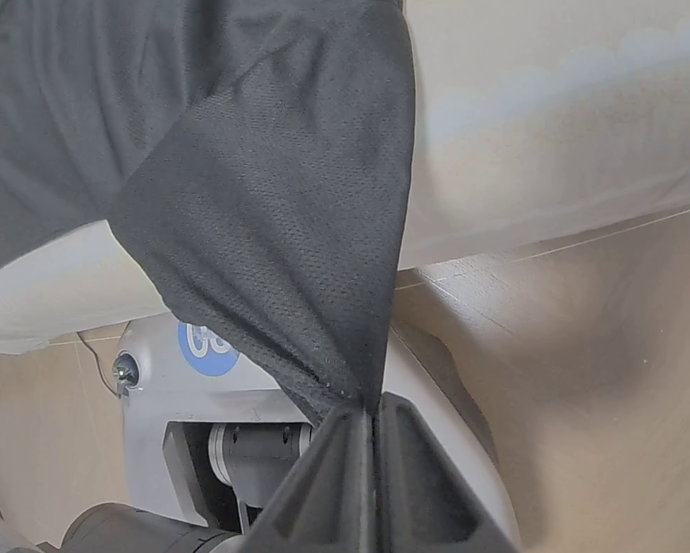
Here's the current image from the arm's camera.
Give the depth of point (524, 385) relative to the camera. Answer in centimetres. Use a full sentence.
Seen from the camera, point (524, 385) lies at a depth of 53.0 cm.

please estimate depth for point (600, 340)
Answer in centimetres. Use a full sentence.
The distance from the camera to point (600, 340) is 48.6 cm.

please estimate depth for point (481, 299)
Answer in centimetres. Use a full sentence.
Point (481, 299) is at a depth of 55.4 cm.

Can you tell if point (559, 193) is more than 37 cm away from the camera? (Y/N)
N.

